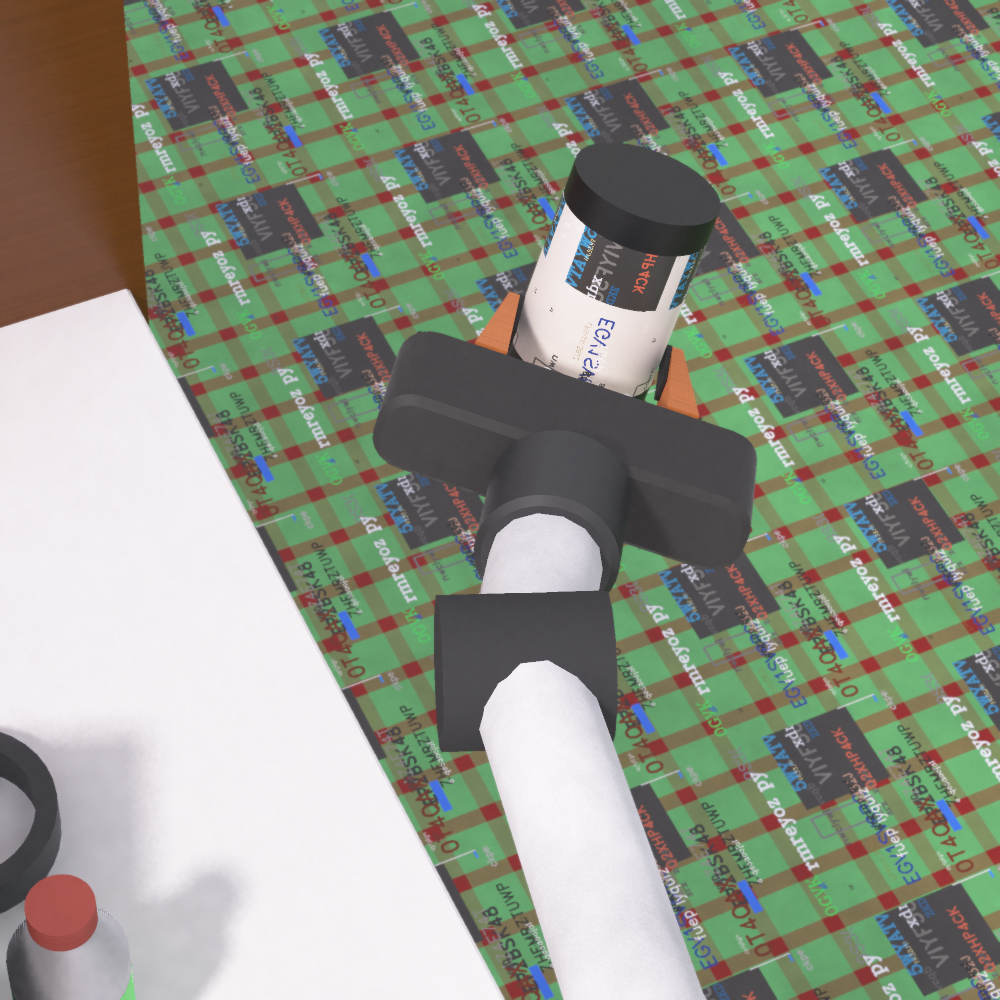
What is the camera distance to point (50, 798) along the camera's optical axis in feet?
4.452

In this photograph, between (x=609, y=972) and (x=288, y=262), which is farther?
(x=288, y=262)

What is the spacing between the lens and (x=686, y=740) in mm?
2491

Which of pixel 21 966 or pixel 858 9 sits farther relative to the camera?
pixel 858 9

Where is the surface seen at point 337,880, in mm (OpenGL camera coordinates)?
(-79, -185, -1365)

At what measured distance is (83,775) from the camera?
1.396 m

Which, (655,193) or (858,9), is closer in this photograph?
(655,193)

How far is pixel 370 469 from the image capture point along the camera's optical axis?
2.663m

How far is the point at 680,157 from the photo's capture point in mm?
2938

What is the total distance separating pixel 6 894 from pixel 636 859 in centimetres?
52.1

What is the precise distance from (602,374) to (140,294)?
49.8 centimetres

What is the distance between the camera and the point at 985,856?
2.431 meters

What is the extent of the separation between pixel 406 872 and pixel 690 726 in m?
1.151

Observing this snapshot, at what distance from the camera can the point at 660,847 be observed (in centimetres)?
242.2

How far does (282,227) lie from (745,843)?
832mm

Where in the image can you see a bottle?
(616, 267)

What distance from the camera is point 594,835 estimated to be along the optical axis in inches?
35.58

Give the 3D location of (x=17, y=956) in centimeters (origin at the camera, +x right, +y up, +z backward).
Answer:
(-20.7, -19.6, -120.9)
